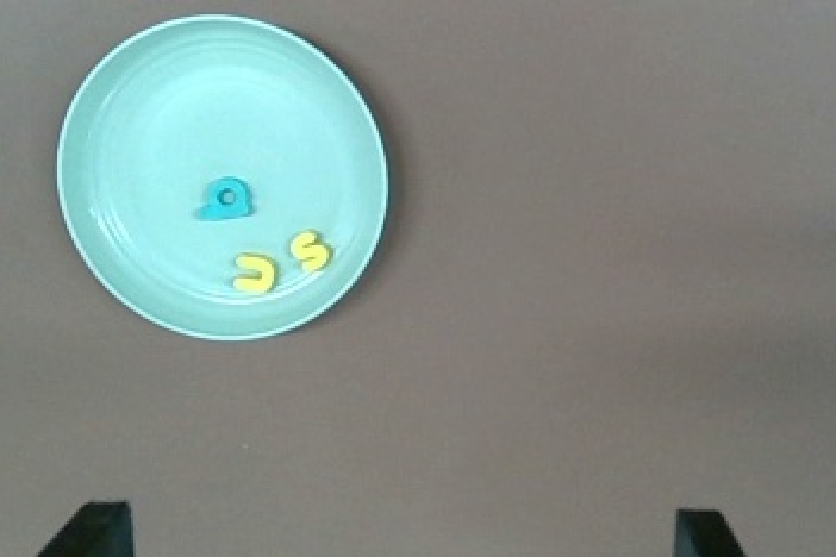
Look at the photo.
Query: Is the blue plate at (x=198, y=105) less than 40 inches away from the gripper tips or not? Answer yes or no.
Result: Yes
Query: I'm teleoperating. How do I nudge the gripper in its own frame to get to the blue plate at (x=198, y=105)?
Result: 6.0 inches to the left, 2.6 inches up, 16.2 inches forward
